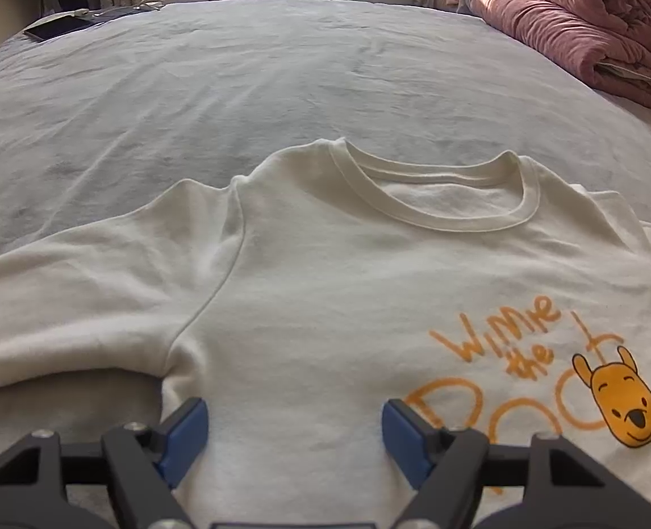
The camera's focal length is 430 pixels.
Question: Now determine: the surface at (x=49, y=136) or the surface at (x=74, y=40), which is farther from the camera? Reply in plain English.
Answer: The surface at (x=74, y=40) is more distant.

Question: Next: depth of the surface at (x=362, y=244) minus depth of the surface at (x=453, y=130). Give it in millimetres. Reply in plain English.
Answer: Estimated -153 millimetres.

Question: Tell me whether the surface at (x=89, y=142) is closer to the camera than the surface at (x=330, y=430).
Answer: No

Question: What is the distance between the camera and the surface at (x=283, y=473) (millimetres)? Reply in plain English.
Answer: I'd estimate 136 millimetres.

